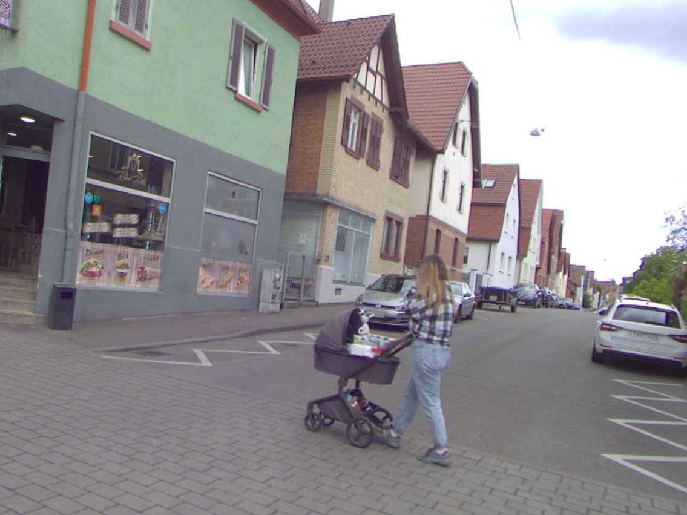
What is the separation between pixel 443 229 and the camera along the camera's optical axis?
32662mm

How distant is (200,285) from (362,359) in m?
8.92

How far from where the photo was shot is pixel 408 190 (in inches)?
1053

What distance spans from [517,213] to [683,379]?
133ft

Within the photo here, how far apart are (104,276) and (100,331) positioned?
4.69ft

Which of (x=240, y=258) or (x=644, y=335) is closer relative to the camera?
(x=644, y=335)

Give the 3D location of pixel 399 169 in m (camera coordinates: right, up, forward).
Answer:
(2.19, 3.40, 24.89)

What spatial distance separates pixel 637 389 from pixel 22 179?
1325 centimetres

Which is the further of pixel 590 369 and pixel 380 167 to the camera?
pixel 380 167

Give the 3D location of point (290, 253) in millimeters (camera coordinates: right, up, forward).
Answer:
(-1598, 125, 17511)

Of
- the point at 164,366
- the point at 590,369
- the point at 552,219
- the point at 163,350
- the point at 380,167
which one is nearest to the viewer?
the point at 164,366

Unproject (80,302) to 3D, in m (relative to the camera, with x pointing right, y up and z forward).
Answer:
(-4.71, -0.78, 10.20)

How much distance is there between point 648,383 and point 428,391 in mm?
8756

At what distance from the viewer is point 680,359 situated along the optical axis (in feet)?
43.0

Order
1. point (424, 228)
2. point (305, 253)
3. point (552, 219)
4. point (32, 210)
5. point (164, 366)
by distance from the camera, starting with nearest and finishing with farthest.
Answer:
point (164, 366) → point (32, 210) → point (305, 253) → point (424, 228) → point (552, 219)

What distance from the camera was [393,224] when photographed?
25.4 m

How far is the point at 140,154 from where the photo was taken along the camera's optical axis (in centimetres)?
1242

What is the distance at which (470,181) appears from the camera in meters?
37.0

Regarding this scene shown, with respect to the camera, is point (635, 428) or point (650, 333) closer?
point (635, 428)

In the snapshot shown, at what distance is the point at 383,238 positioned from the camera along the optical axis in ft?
80.0

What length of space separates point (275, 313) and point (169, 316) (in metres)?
3.97

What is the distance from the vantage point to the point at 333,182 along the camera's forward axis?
64.5 ft

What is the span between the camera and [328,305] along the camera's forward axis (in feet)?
65.5
